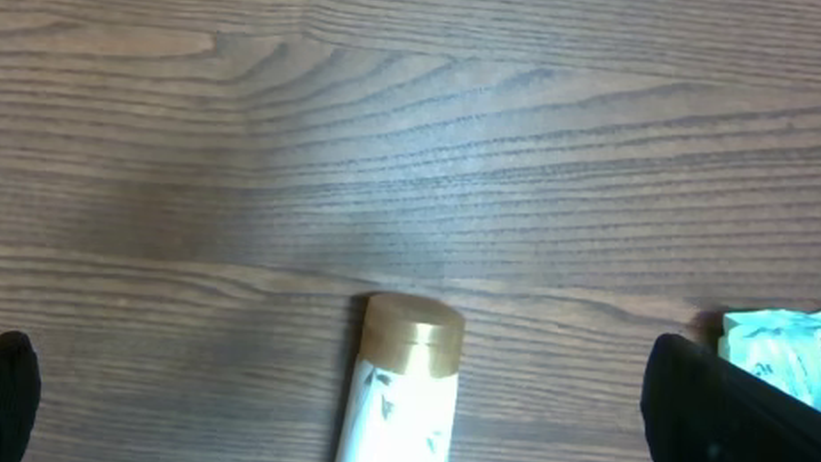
To grasp the gold cap, the jaws have to slide right.
